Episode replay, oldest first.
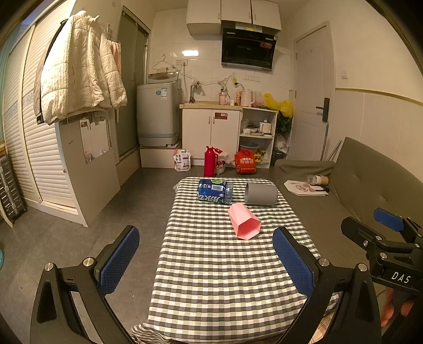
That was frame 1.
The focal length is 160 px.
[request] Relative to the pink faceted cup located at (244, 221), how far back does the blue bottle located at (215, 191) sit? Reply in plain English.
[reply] My estimate is 5.4 inches.
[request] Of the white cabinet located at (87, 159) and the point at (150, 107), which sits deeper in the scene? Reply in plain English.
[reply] The point at (150, 107) is the farther one.
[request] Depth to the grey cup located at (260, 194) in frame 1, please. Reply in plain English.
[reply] I'd estimate 19.4 inches.
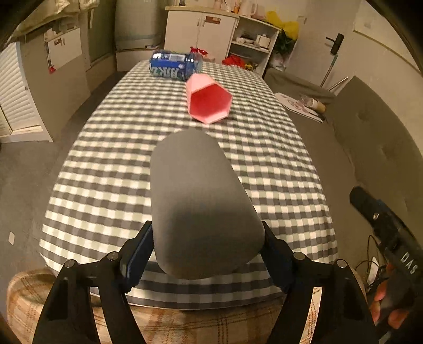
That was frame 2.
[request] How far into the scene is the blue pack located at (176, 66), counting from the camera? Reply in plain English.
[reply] Somewhere near 11.0 inches.
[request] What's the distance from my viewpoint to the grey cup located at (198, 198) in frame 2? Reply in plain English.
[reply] Its depth is about 3.3 inches.
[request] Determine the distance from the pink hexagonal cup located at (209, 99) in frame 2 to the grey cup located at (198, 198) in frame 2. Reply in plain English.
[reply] About 7.1 inches, straight-line.
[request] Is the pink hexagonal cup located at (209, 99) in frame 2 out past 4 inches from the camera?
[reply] yes
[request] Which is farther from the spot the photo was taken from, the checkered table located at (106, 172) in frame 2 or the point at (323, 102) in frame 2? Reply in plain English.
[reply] The point at (323, 102) in frame 2.
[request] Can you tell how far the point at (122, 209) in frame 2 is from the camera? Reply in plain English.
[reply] That's 6.0 inches.
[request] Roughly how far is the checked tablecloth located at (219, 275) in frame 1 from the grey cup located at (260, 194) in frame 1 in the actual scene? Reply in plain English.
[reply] Roughly 11.3 inches in a straight line.
